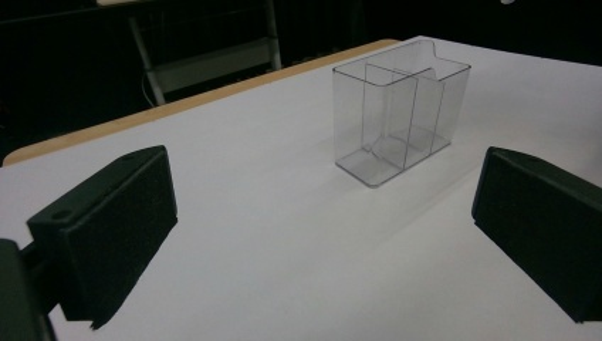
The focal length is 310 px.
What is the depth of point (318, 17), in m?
2.297
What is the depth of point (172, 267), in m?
0.242
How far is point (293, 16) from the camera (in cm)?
221.7
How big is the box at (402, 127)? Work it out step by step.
Real size: about 12.8 cm
Edge pixels: (401, 48), (403, 171)
Size in the image = sqrt((403 - 401)^2 + (171 - 48)^2) = 123 px
